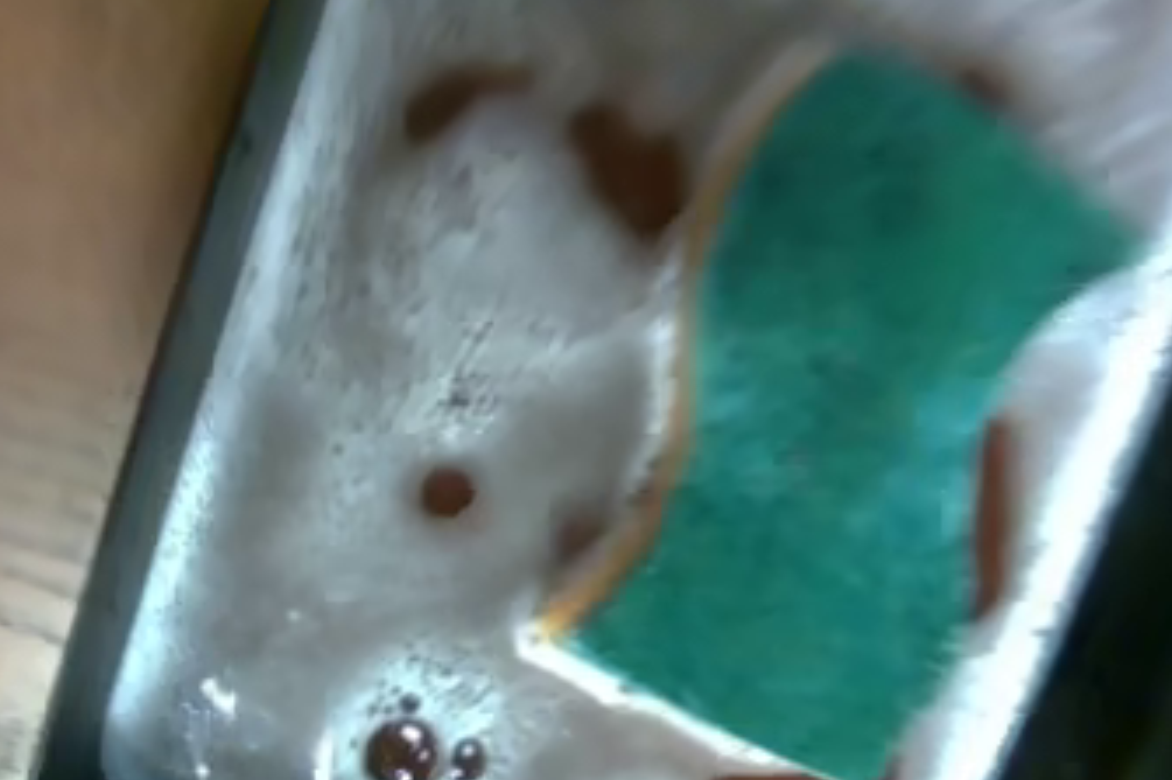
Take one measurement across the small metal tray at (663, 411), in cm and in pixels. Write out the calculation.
Physical size ≈ 18.1 cm
Endpoints: (189, 272), (1095, 538)
Size in pixels = sqrt((1095 - 189)^2 + (538 - 272)^2) = 944 px
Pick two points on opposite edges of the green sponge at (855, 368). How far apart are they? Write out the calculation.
Physical size ≈ 11.0 cm
Endpoints: (706, 718), (969, 104)
Size in pixels = sqrt((969 - 706)^2 + (718 - 104)^2) = 668 px
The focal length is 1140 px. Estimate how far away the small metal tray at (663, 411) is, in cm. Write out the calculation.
Depth = focal length * physical size / size in pixels = 1140 * 18.1 / 944 = 21.9 cm
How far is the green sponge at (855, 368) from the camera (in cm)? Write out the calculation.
Depth = focal length * physical size / size in pixels = 1140 * 11.0 / 668 = 18.8 cm
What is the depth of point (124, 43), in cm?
19.4
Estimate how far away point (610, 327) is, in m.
0.206
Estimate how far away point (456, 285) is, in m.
0.200
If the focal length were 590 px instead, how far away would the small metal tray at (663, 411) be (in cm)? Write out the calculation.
Depth = focal length * physical size / size in pixels = 590 * 18.1 / 944 = 11.3 cm
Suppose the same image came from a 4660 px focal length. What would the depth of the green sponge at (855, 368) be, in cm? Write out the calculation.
Depth = focal length * physical size / size in pixels = 4660 * 11.0 / 668 = 76.7 cm
